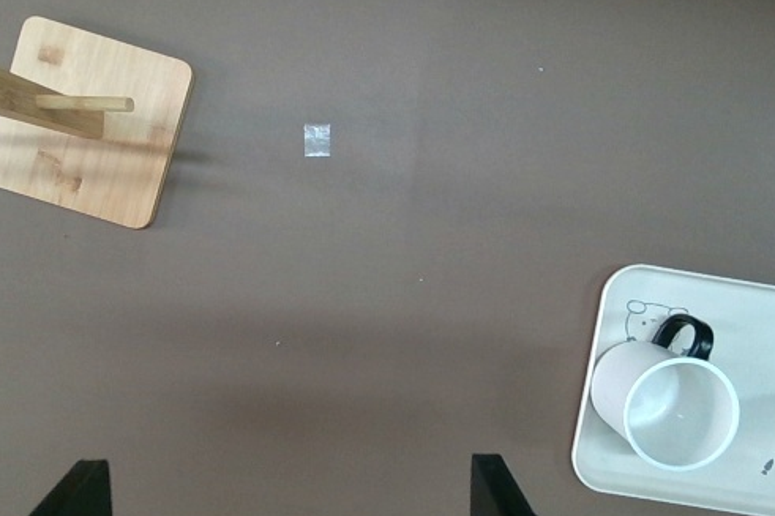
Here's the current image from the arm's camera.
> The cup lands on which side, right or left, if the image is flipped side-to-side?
Left
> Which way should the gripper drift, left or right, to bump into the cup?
Right
